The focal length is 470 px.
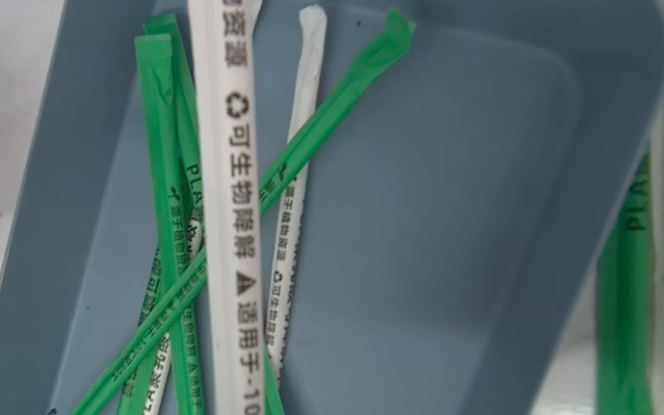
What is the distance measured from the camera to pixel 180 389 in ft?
0.61

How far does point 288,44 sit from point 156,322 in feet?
0.38

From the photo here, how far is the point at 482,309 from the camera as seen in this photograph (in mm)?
173

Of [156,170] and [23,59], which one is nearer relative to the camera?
[156,170]

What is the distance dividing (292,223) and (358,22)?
73 millimetres

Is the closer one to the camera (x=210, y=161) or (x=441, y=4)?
(x=210, y=161)

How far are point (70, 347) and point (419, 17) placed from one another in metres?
0.20

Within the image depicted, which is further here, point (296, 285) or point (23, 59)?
point (23, 59)

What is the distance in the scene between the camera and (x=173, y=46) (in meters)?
0.19

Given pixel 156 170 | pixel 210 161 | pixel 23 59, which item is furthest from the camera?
pixel 23 59

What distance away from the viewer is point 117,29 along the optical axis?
0.645 feet

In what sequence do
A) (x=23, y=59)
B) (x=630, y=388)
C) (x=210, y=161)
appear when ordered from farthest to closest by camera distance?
(x=23, y=59) > (x=630, y=388) > (x=210, y=161)

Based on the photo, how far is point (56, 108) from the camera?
17.9 cm

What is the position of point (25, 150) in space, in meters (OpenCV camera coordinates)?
(-0.155, -0.027, 0.220)

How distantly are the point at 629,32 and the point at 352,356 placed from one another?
122 millimetres

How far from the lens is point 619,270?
6.52 inches

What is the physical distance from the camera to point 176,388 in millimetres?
186

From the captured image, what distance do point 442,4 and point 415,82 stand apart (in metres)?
0.02

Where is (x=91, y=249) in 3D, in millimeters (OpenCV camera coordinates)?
(-114, 18, 208)

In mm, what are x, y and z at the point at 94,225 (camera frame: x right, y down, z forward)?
(-112, 7, 208)

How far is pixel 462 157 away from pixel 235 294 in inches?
4.98

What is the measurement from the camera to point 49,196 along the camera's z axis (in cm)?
18.5

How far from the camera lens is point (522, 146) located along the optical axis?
0.17 m
